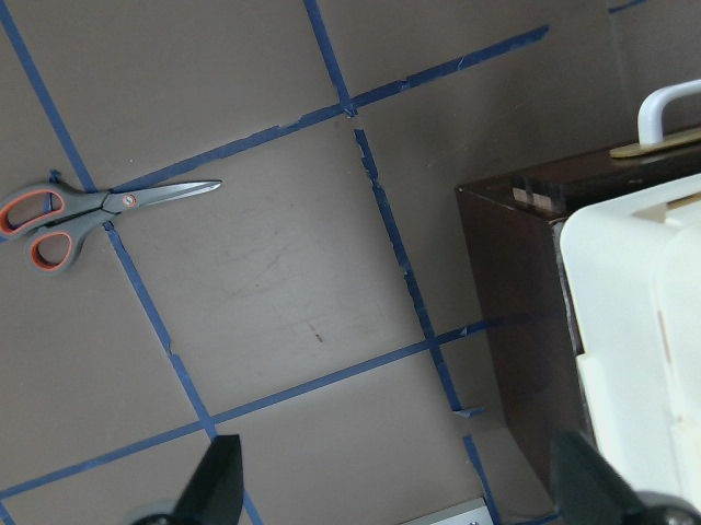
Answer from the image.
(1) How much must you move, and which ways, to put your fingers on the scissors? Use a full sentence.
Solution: Expressed in the hand's own frame, the displacement to the scissors is 10.4 inches to the left, 2.8 inches up and 11.7 inches forward.
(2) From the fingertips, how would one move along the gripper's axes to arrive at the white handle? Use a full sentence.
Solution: For the tool tip to get to the white handle, move it 6.3 inches to the right, 4.6 inches up and 6.0 inches forward.
